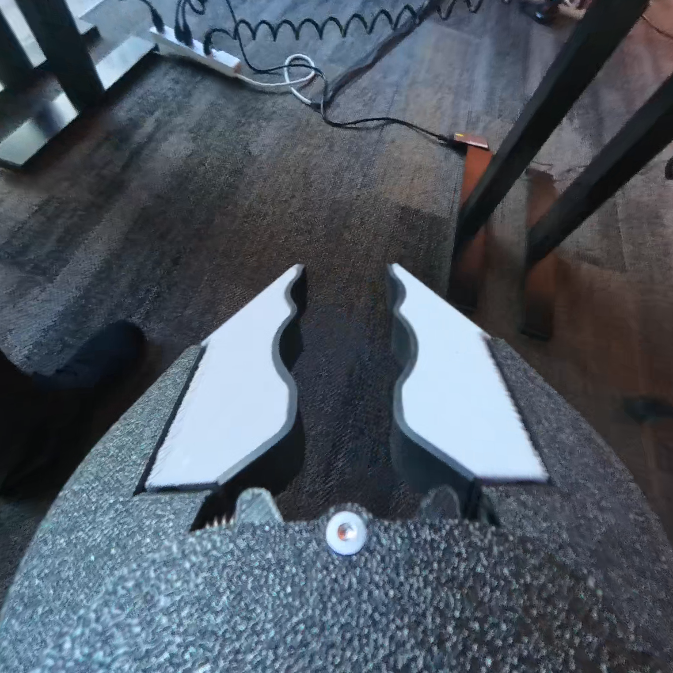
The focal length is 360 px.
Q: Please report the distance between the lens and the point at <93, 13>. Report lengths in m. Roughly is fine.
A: About 1.04 m
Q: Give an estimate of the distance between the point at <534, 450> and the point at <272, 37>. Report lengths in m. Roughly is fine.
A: About 1.49 m
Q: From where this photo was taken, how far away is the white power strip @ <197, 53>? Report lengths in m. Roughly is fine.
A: About 0.97 m
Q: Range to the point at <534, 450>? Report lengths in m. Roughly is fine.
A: About 0.07 m
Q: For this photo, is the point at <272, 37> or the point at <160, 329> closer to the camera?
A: The point at <160, 329>
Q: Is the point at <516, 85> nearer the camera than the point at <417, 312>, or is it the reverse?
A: The point at <417, 312>
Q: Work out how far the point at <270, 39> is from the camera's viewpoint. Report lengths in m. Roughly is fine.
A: About 1.12 m
